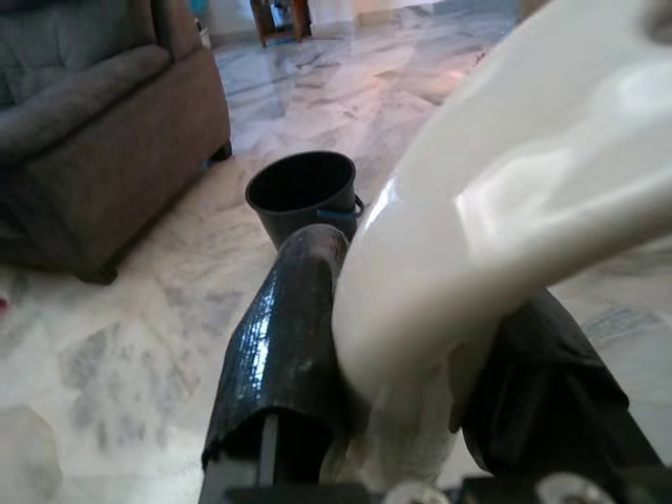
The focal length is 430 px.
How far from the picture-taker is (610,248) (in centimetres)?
6.1

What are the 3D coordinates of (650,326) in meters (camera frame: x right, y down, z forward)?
(0.648, 0.166, 0.880)

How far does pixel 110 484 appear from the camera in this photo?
86.7 centimetres

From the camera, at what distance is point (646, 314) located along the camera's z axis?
89.8 cm

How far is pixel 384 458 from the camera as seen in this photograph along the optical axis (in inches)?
2.91

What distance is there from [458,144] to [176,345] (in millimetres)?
1146

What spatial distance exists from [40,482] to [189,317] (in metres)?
0.46

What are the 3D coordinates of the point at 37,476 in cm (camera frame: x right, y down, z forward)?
(-63.8, 49.3, 91.5)

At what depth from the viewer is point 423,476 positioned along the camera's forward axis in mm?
83

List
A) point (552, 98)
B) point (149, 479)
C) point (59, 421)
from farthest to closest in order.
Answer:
1. point (59, 421)
2. point (149, 479)
3. point (552, 98)

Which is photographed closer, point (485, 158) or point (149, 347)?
point (485, 158)

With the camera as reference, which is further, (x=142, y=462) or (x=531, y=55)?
(x=142, y=462)

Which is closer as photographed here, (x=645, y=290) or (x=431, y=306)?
(x=431, y=306)

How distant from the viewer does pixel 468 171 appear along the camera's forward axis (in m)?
0.07

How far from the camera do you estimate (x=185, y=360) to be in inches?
41.59

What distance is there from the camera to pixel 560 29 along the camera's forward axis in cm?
6.0

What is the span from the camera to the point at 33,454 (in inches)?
37.65

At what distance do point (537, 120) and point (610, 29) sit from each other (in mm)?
13

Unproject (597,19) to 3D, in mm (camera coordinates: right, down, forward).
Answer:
(33, -29, 54)

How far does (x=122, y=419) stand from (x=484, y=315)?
3.625ft

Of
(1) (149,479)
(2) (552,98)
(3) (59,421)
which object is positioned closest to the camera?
(2) (552,98)

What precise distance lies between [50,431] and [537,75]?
1.25 metres

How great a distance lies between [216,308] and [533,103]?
118.2 cm
